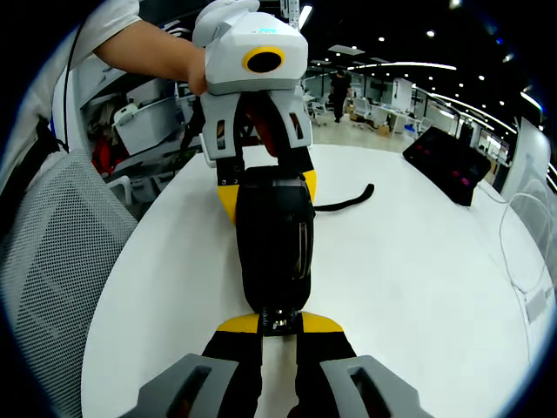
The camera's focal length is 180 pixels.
Input: Out of the spot at (344, 171) and the spot at (187, 303), which one is the farther away? Reply in plain English.
Output: Measured from the camera, the farther of the spot at (344, 171) and the spot at (187, 303) is the spot at (344, 171).
Input: How much larger is the depth of the spot at (313, 152) than that of the spot at (146, 278)? Reply in plain English.
Output: Seen from the camera, the spot at (313, 152) lies further off than the spot at (146, 278) by about 0.231 m.
Input: Range to the spot at (175, 144)? Reply in plain English.
Output: In this image, the depth of the spot at (175, 144) is roughly 0.856 m.
Input: Work out how far the spot at (338, 178) is from the camera's viewpoint. Reply in plain English.
Output: The range from the camera to the spot at (338, 178) is 0.288 m.
Input: Estimate depth: the spot at (223, 77). Reply in plain English.
Output: The spot at (223, 77) has a depth from the camera of 0.100 m.
